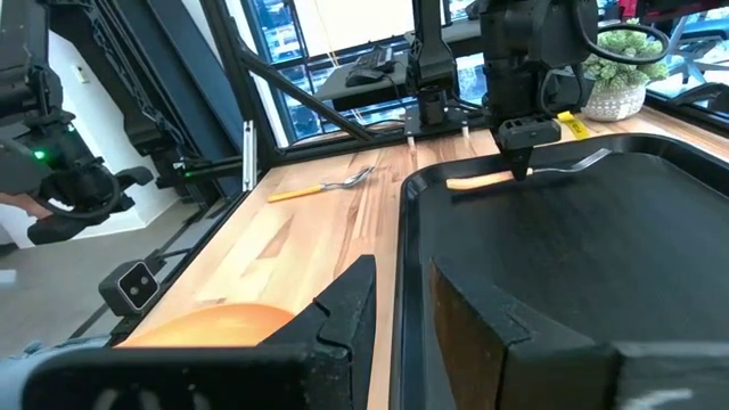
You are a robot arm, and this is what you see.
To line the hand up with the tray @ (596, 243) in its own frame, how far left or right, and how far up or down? 8.2 inches to the right, 4.1 inches down
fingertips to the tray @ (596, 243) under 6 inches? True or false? false
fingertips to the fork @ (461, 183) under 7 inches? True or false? false
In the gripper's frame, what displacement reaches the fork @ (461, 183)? 4.5 inches to the right, 3.8 inches down, 15.5 inches forward
